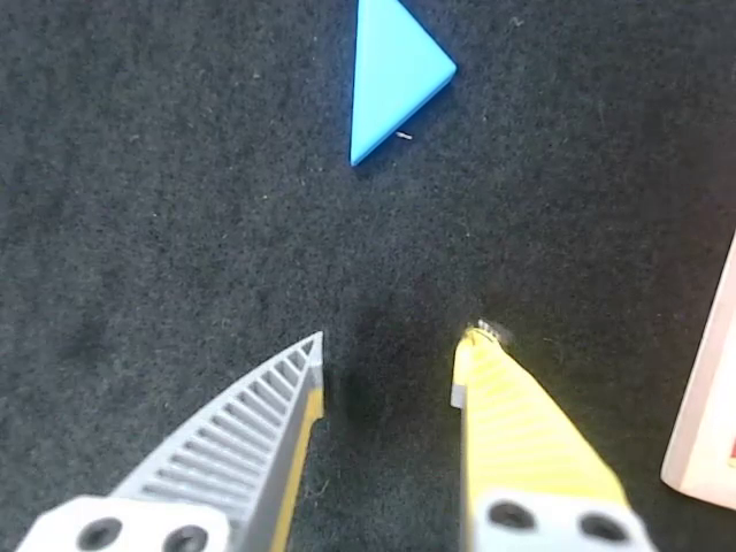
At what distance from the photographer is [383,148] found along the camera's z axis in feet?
0.452

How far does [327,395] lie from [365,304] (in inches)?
1.03

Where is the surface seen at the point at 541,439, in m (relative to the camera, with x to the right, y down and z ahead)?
(0.032, 0.029, 0.089)

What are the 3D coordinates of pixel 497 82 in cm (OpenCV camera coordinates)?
(3.7, -4.9, 13.6)

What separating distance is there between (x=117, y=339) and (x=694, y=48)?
16.9 cm

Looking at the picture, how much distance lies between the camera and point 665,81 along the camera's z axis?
0.443 feet

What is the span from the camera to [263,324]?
0.140 metres

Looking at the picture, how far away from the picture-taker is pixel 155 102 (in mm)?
139

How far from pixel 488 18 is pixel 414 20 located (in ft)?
0.062

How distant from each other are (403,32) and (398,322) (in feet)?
0.240

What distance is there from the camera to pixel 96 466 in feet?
0.465

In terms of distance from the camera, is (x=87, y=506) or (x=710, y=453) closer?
(x=87, y=506)

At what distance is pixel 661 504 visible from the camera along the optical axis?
13.8 cm

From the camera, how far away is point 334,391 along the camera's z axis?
13.9cm

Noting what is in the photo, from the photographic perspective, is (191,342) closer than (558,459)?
No

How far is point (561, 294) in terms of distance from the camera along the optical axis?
0.137 metres

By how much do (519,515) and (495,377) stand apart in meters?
0.038

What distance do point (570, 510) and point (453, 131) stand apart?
0.095m

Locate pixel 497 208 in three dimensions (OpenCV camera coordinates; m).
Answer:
(0.037, -0.016, 0.137)

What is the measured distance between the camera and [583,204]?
0.136m
